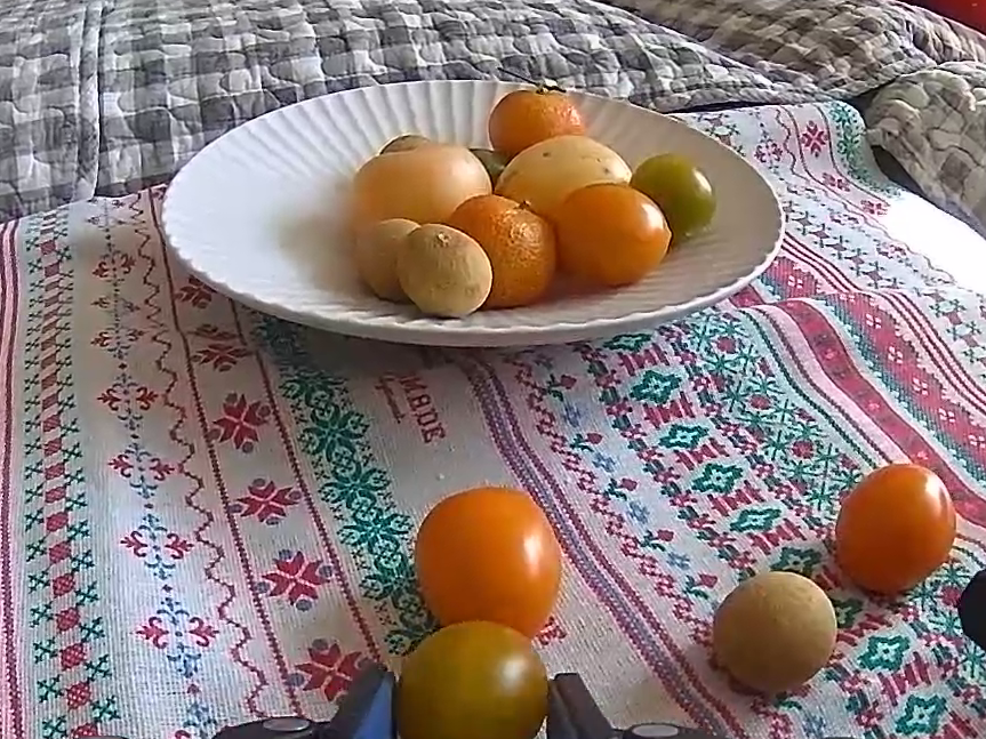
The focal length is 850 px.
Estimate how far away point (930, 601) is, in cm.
19.4
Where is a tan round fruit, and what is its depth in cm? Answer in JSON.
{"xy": [776, 633], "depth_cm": 16.8}
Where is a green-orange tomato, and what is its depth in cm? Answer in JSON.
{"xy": [473, 696], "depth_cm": 14.3}
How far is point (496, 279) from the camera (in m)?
0.253
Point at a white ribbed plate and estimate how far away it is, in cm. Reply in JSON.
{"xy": [267, 227], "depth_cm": 28.1}
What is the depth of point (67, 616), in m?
0.182
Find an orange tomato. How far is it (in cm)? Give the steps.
Location: (490, 559)
Edges: (415, 549), (561, 566)
Apparent span = √((561 - 415)² + (566 - 549)²) = 147 px
True span ≈ 3.2 cm
Distance from the camera = focal length · true span / apparent span = 850 · 3.2 / 147 = 18.5 cm
